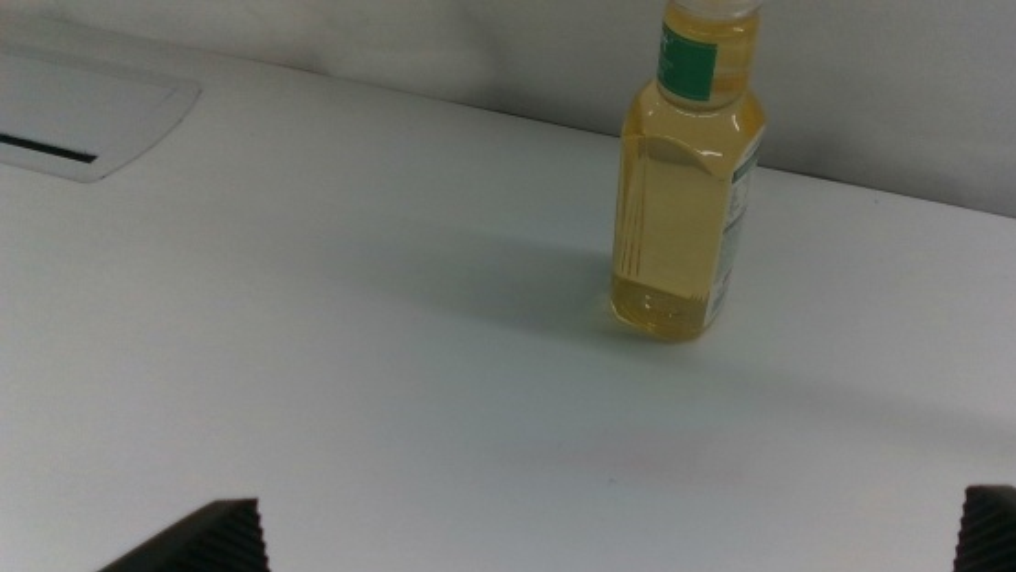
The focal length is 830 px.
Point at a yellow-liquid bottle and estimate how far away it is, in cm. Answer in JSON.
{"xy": [688, 193], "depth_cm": 38.5}
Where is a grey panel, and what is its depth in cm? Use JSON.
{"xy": [74, 110], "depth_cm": 58.2}
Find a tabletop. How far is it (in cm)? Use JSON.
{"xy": [459, 457], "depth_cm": 40.6}
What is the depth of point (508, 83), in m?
0.606
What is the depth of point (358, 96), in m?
0.621
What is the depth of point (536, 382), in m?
0.441
